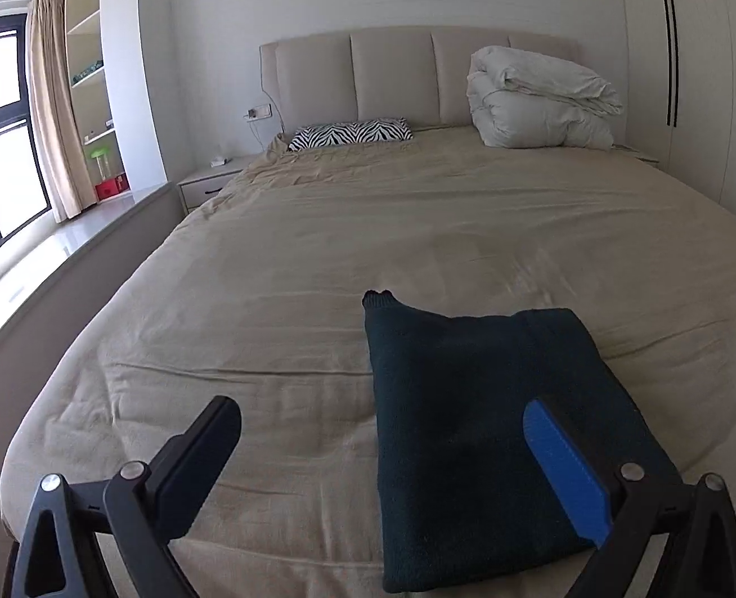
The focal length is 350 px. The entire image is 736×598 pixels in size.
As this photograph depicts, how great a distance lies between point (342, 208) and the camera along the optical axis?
749 millimetres

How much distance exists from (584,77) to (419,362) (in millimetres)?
1466

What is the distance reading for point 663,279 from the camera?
409 mm

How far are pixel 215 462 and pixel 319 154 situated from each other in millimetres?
1472

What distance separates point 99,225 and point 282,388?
155.9 centimetres

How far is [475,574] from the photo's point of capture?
0.146m

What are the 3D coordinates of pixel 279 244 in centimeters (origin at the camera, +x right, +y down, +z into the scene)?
(-16.9, -10.3, 63.6)

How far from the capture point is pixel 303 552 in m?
0.201

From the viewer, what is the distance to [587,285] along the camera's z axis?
42.5cm

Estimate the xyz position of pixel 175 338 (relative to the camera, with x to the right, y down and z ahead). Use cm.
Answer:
(-26.8, 5.6, 42.4)

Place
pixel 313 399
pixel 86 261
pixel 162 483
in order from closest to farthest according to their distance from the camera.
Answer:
pixel 162 483 < pixel 313 399 < pixel 86 261

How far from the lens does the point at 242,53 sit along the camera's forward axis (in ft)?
5.360

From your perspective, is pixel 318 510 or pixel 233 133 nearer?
pixel 318 510

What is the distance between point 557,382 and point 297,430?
0.762 feet

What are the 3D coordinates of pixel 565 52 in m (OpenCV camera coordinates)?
(1.191, -1.510, 1.438)

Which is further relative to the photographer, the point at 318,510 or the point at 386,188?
the point at 386,188

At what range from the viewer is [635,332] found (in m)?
0.333

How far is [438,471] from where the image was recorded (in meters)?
0.198

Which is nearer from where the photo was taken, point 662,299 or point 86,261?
point 662,299

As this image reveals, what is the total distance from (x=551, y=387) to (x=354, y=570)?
0.684 ft

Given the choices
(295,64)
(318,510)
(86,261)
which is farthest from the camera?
(295,64)

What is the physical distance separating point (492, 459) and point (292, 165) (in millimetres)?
1246

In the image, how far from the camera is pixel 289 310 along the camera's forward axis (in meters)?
0.451
